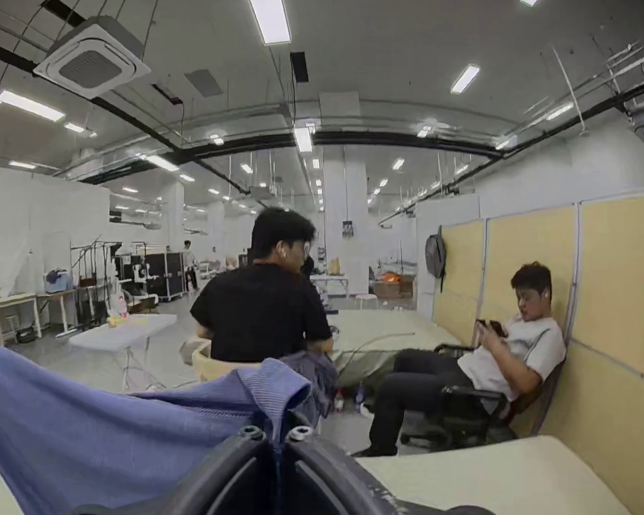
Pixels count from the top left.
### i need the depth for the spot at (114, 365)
~2.20 metres

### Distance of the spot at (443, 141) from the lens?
~5.76 metres

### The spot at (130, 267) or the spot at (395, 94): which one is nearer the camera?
the spot at (130, 267)

